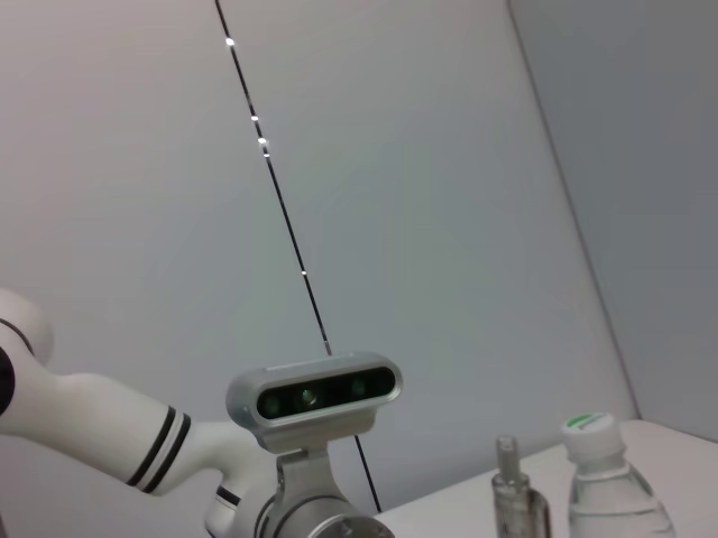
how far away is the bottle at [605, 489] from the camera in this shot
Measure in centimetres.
38.8 centimeters.

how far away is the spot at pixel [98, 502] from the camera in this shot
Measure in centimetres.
79.7 centimeters.

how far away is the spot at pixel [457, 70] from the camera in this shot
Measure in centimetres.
85.4 centimeters.

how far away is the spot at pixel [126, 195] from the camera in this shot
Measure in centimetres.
80.4 centimeters.

